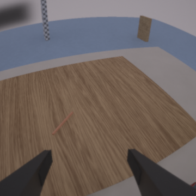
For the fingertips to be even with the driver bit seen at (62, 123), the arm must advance 11 centimeters.
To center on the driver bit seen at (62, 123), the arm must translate left.
